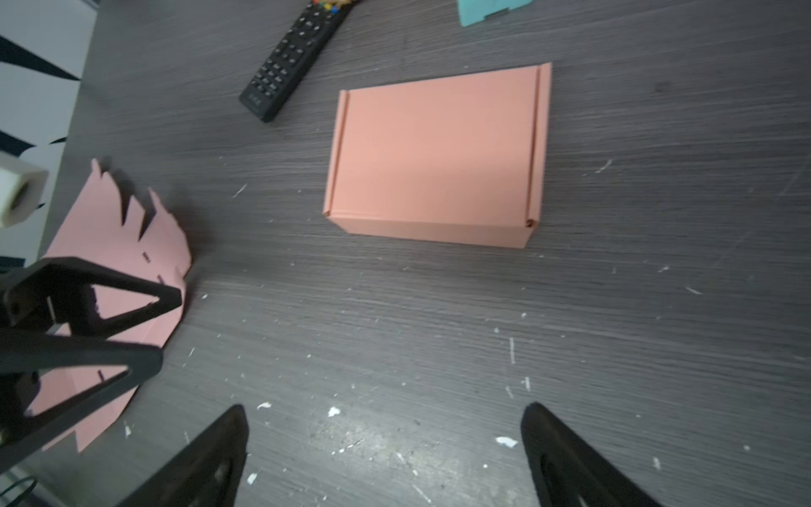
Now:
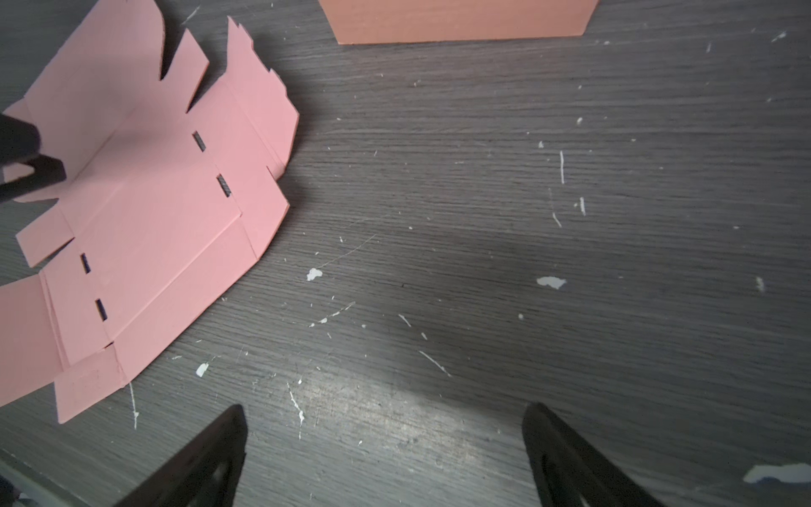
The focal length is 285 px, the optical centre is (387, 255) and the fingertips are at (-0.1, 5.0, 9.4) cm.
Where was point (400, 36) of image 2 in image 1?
[392, 235]
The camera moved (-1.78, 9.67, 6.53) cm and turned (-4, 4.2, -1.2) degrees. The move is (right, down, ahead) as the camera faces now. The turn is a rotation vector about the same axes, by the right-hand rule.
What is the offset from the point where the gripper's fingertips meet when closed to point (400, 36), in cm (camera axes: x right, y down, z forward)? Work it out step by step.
Same point in image 1: (392, 235)
Lens distortion: small
Without the rotation = (392, 235) rotated by (4, -4.2, 1.2) degrees = (372, 215)
Shift in y = 215 − 36 = 179 px
Pixels from centre = 215 − 255 = -40 px
Depth = (focal length × move down − pixels from centre × move ahead) / shift = (285 × 9.67 − (-40) × 6.53) / 179 = (2755.95 − (-261.2)) / 179 = 3017.15 / 179 = 16.9 cm
Right of the camera ≈ 0.8 cm
Down from the camera ≈ -12.2 cm
Offset = (right, down, depth) − fingertips = (0.8, -12.2, 16.9) − (-0.1, 5.0, 9.4) = (0.9, -17.2, 7.5) cm
Would the fingertips close on that exact spot? no
